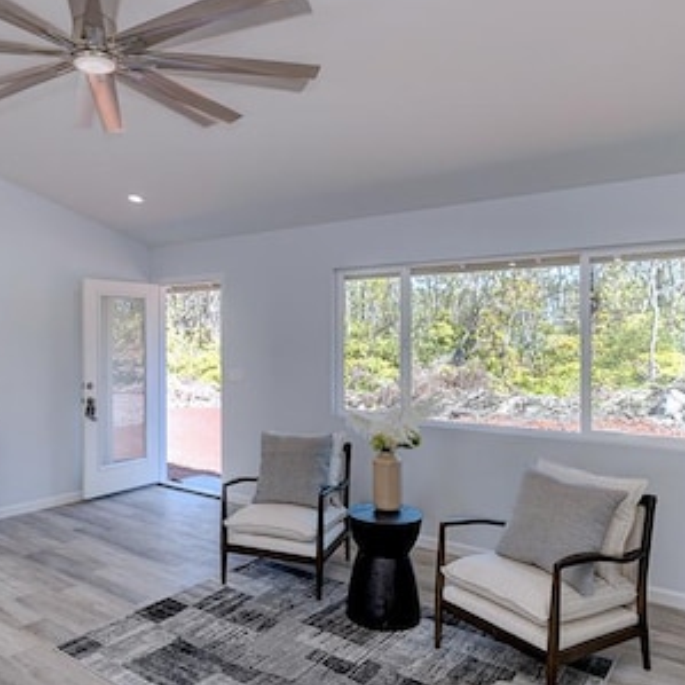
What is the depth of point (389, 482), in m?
3.461
